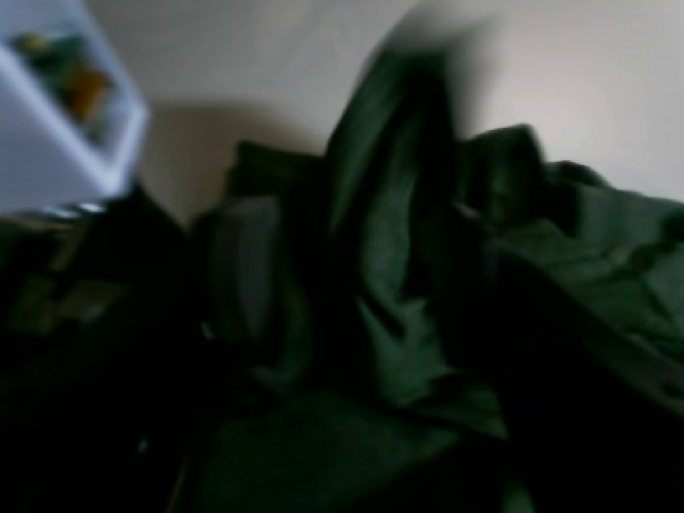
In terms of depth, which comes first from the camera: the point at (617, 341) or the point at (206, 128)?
point at (617, 341)

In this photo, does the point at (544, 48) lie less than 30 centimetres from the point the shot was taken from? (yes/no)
Yes

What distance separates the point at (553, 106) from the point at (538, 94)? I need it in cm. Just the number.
1.2

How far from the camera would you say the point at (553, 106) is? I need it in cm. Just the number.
22.9

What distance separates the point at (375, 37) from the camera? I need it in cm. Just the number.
22.8

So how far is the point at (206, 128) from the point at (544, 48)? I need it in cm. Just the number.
20.6

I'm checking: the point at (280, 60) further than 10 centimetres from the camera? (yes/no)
Yes

